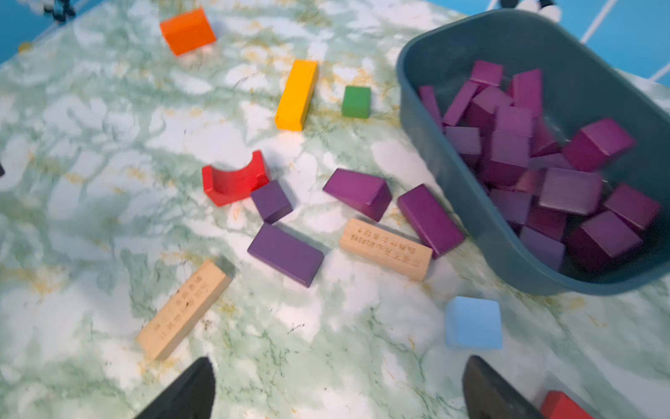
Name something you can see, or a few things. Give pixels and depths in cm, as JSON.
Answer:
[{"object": "bin", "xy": [594, 82], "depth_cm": 24.6}]

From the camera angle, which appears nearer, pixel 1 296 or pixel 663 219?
pixel 663 219

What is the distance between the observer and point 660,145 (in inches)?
8.62

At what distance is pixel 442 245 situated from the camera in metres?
0.235

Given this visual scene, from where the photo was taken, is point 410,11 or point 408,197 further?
point 410,11

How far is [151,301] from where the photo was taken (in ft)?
0.782

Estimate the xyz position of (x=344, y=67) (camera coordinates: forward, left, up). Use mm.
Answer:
(352, -12, 164)

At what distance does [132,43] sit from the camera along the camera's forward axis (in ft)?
1.290

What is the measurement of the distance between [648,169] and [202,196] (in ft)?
1.269

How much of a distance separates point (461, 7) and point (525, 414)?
465 mm

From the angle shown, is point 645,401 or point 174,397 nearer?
point 174,397

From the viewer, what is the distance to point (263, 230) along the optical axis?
0.808 feet

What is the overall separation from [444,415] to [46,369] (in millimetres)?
308

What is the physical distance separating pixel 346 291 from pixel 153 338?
15.3 centimetres

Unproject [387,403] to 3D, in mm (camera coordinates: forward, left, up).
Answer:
(202, -38, -130)

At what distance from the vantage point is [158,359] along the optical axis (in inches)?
8.34

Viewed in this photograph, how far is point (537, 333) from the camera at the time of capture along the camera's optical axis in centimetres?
21.7

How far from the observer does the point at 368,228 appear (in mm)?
244
